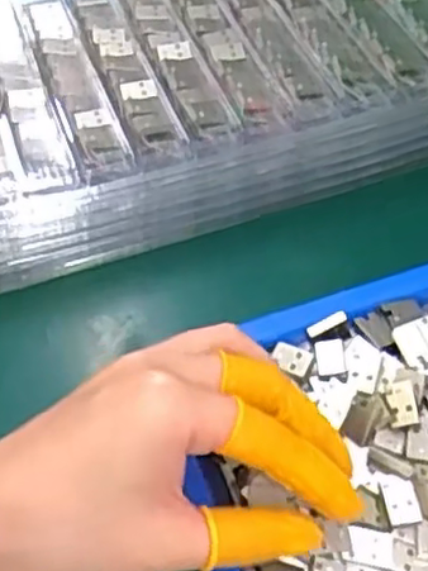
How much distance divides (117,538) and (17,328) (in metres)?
0.17

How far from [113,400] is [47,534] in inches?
1.75

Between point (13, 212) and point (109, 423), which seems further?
point (13, 212)

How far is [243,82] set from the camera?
0.43 meters

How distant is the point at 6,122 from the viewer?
0.41 meters

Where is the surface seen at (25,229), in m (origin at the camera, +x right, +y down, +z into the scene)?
(-0.090, -0.027, 0.391)

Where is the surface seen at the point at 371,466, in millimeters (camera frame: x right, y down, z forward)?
(62, 71, 346)

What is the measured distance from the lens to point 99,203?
392mm

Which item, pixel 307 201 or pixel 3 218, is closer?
pixel 3 218

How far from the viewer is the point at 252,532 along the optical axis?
0.936 feet

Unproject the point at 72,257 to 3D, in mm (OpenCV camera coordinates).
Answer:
(-71, -14, 415)

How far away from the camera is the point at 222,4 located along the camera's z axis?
0.47m

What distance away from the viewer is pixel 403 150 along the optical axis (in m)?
0.44

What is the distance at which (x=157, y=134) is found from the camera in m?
0.41

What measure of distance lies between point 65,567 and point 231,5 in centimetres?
32.3

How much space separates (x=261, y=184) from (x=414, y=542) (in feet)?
0.60

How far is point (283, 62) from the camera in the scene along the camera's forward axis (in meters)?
0.43

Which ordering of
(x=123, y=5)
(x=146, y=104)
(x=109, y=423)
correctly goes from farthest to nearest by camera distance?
1. (x=123, y=5)
2. (x=146, y=104)
3. (x=109, y=423)

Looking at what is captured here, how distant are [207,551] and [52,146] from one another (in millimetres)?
208

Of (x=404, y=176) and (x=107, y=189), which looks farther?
(x=404, y=176)

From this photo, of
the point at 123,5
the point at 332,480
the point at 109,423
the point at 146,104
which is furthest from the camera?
the point at 123,5

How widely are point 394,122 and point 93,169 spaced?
0.16 m

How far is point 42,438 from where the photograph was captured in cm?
27.7
